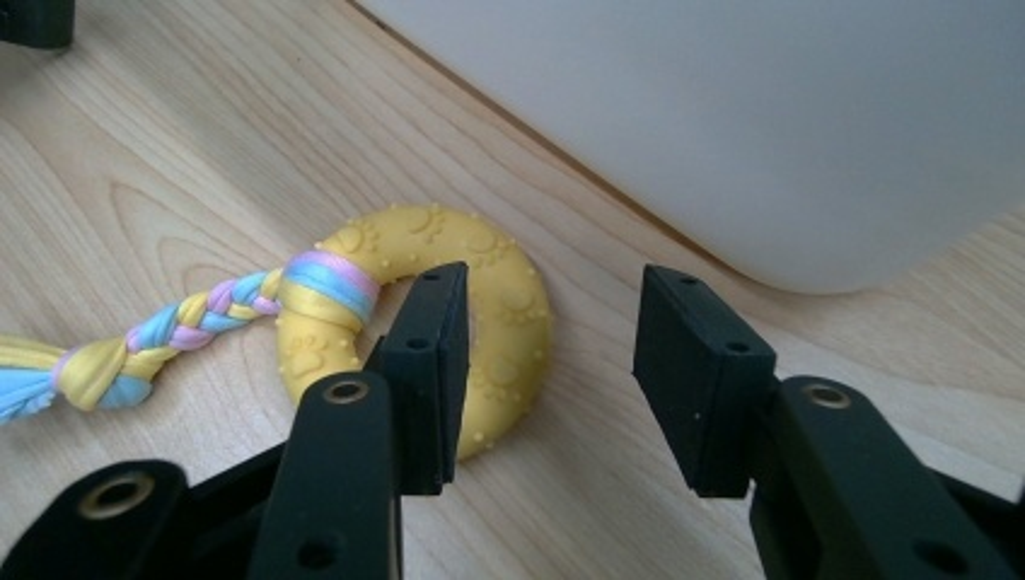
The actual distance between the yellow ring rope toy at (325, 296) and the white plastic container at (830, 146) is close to 11.7 cm.
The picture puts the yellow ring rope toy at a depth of 13.6 cm.
